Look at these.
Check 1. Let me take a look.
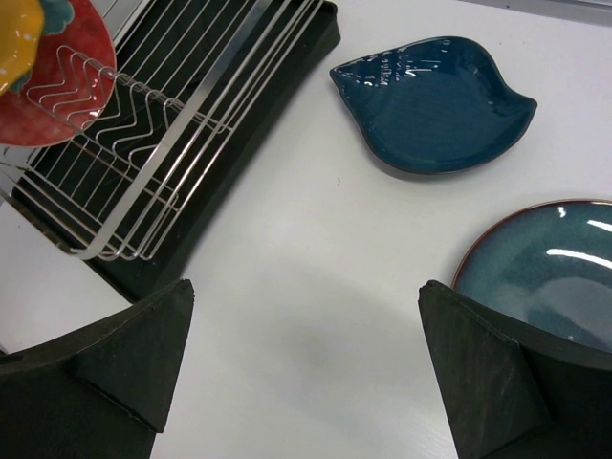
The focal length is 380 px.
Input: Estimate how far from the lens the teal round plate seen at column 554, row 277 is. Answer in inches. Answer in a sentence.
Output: I'd estimate 12.7 inches.
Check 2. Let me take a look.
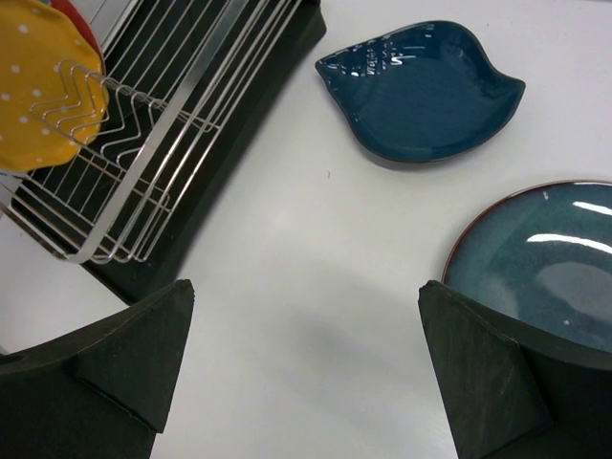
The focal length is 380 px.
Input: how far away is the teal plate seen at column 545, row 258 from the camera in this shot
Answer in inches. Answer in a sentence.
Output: I'd estimate 12.4 inches.
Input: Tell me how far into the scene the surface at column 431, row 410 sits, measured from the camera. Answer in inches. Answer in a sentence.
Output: It's roughly 12.7 inches from the lens.
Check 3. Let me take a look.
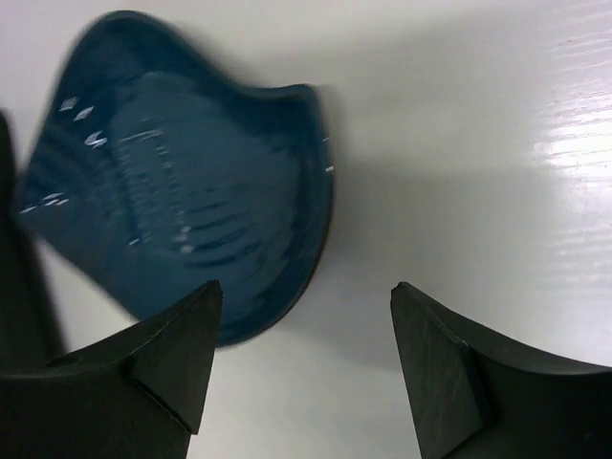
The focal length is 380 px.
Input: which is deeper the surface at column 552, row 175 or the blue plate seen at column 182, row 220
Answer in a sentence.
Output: I think the blue plate seen at column 182, row 220.
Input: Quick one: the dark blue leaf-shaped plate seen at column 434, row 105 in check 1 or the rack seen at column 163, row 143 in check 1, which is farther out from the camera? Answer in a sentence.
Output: The dark blue leaf-shaped plate is farther.
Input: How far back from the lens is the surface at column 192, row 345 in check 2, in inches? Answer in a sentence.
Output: It's 16.4 inches away.
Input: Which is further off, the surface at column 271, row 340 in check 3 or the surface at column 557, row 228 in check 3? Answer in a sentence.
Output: The surface at column 271, row 340 in check 3 is the more distant one.
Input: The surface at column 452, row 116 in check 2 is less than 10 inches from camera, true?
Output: no
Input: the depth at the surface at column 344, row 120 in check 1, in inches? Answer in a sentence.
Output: I'd say 17.3 inches.
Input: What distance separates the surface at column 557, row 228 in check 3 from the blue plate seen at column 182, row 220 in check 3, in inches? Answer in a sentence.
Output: The distance is about 6.2 inches.
